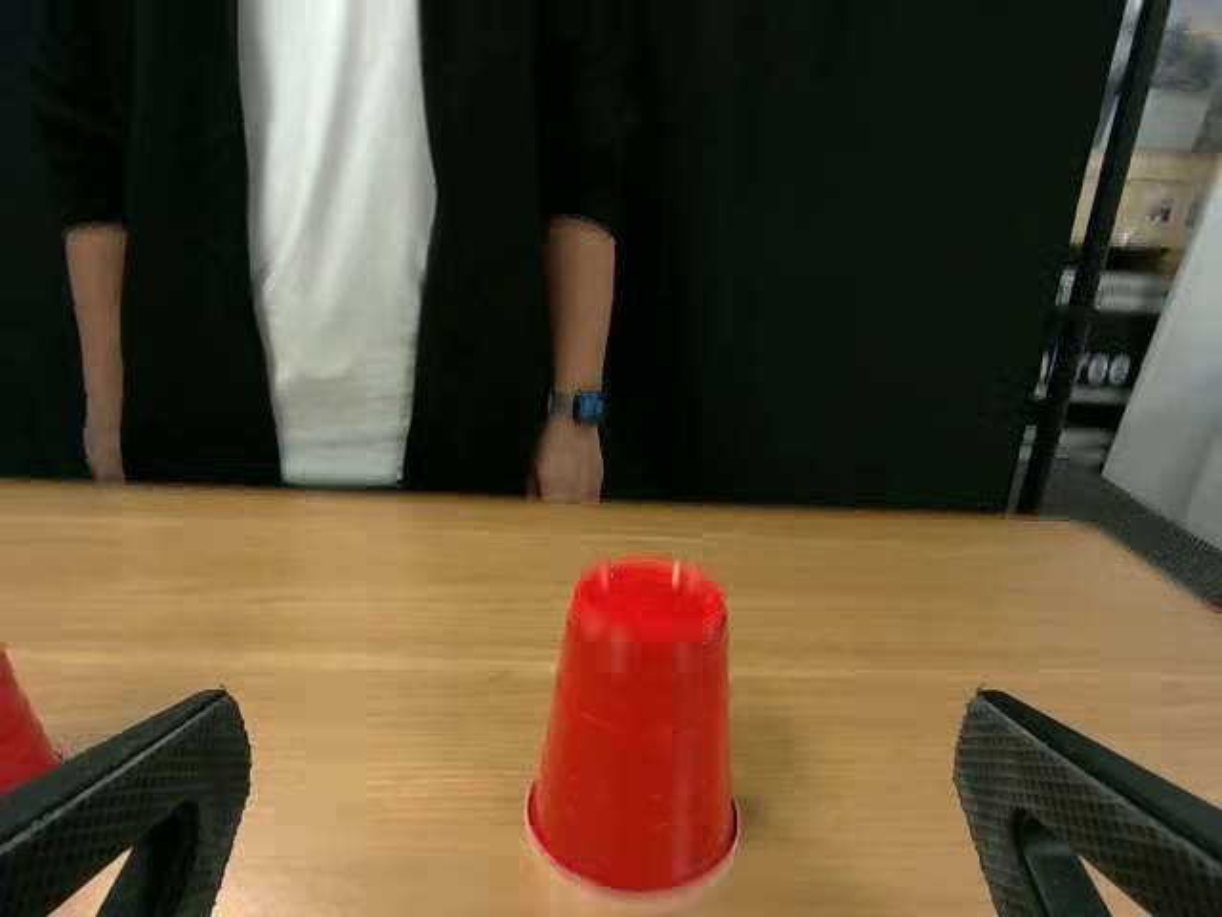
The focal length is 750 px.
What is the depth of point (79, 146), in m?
0.644
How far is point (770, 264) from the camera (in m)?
0.861
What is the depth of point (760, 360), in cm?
90.2
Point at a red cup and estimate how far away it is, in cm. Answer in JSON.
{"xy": [631, 807], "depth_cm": 28.8}
